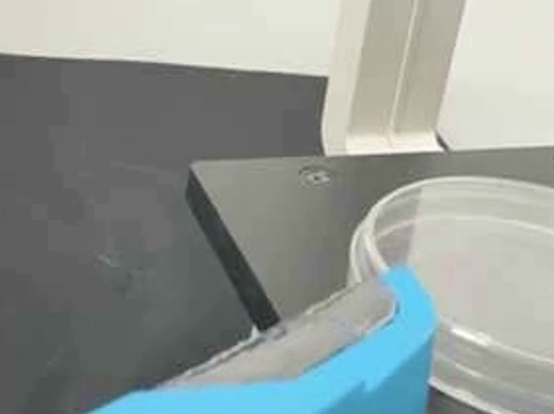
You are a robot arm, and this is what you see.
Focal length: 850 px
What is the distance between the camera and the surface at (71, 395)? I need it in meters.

0.478 meters

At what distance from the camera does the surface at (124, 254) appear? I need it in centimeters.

62.0 centimeters

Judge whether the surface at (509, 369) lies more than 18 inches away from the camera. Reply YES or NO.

NO

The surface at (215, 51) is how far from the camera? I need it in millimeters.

1005 millimeters

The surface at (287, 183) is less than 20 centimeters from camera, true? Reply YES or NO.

NO

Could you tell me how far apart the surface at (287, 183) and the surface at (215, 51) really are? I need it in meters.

0.745 meters

